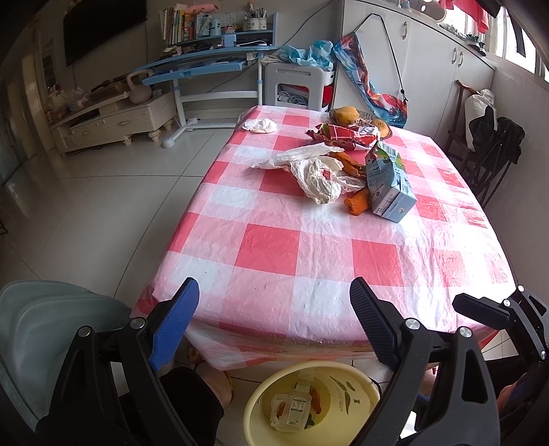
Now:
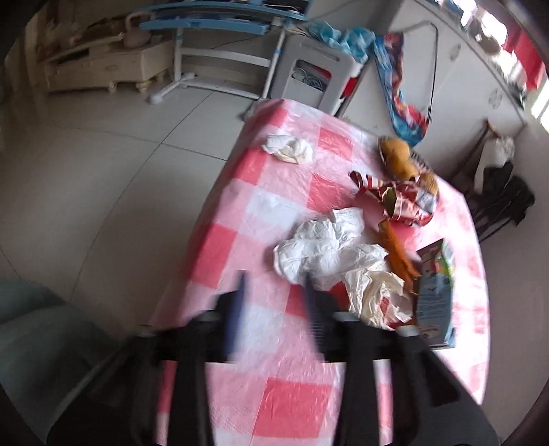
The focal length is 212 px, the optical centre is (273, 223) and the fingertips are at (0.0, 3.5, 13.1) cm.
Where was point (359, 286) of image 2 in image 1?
[299, 166]
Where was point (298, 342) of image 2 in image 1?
[268, 203]
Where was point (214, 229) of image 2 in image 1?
[216, 162]
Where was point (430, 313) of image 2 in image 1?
[377, 181]
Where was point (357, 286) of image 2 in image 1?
[298, 166]
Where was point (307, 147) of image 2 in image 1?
[270, 122]
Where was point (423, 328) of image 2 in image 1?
[374, 190]
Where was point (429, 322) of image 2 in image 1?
[377, 184]
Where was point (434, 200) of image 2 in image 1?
[378, 130]
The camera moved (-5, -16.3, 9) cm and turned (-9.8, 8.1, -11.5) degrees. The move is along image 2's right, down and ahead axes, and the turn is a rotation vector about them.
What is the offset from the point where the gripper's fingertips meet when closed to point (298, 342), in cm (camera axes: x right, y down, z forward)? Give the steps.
In image 1: (268, 203)
Lens distortion: too large to triangulate
Estimated depth ≈ 14.8 cm
Right of the camera ≈ 1.9 cm
Down from the camera ≈ 9.4 cm
From the fingertips = (right, down, depth) - fingertips = (1.9, 9.4, 14.8) - (0.0, 3.5, 13.1) = (1.9, 5.9, 1.7) cm
Would closing now pinch that exact spot? no
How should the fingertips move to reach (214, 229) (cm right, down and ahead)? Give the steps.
In image 1: (216, 162)
Lens distortion: small
Without the rotation = (216, 162) rotated by (9.8, -8.1, 11.5) degrees = (196, 101)
Disparity in y = 101 - 229 = -128 px
Pixels from centre = 101 - 223 = -122 px
Depth = (focal length * move down - pixels from centre * move ahead) / disparity = (212 * (-16.3) - (-122) * 9) / (-128) = (-3455.6 - (-1098)) / (-128) = -2357.6 / (-128) = 18.4 cm
Right of the camera ≈ -5.3 cm
Down from the camera ≈ 0.5 cm
From the fingertips = (right, down, depth) - fingertips = (-5.3, 0.5, 18.4) - (0.0, 3.5, 13.1) = (-5.3, -3.0, 5.3) cm
Would closing now pinch that exact spot? no
